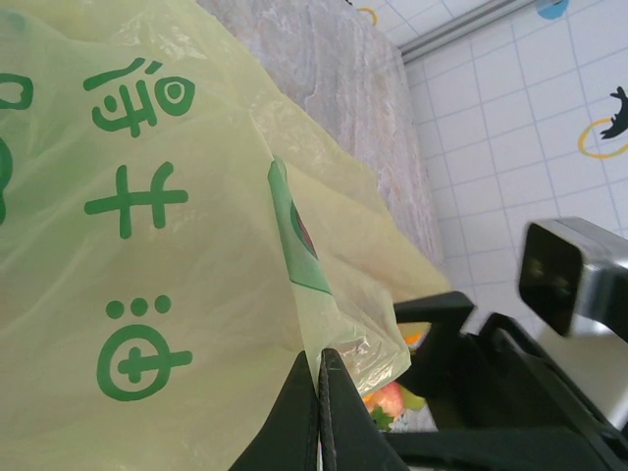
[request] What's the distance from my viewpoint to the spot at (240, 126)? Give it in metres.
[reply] Approx. 0.220 metres.
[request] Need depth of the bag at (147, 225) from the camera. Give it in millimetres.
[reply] Approx. 198 millimetres.
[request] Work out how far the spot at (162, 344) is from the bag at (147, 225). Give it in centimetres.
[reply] Approx. 6.3 centimetres.
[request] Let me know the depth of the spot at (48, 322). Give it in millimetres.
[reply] Approx. 184 millimetres.
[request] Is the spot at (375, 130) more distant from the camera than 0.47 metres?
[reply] Yep.
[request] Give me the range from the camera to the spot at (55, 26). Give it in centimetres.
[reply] Approx. 21.6 centimetres.
